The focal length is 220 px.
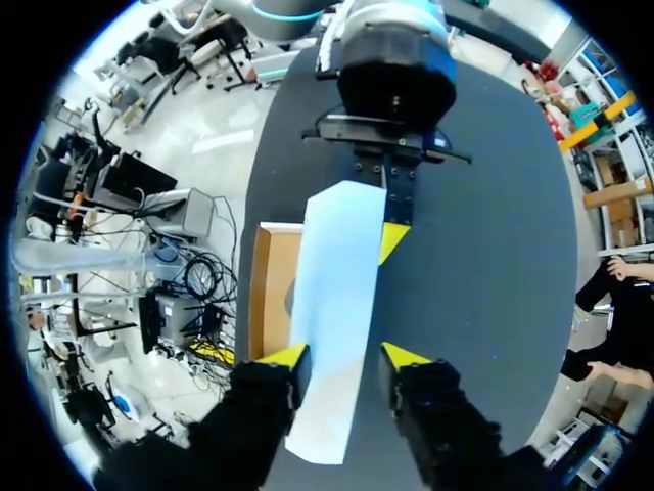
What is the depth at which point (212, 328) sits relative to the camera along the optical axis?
0.952 m

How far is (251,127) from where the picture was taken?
1.129 m

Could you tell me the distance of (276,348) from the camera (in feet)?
0.938

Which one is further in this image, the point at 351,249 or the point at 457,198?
the point at 457,198

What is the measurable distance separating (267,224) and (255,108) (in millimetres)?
1459

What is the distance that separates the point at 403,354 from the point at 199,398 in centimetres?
173.8

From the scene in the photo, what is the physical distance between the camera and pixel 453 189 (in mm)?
287

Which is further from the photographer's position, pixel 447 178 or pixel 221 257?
pixel 221 257

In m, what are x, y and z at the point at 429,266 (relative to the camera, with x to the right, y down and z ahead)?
(0.123, 0.006, 0.284)

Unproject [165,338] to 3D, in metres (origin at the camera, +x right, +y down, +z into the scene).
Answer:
(-0.890, 0.379, 0.750)

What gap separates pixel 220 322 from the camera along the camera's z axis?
949 millimetres

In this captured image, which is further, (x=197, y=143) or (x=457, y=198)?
(x=197, y=143)

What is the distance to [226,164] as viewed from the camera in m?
1.118

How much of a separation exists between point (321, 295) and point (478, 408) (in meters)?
0.389

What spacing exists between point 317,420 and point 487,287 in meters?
0.300

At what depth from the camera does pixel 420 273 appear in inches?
11.18

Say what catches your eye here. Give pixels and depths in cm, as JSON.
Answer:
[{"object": "white lid", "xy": [343, 266], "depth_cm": 11.8}]

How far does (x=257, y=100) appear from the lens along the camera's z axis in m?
1.146
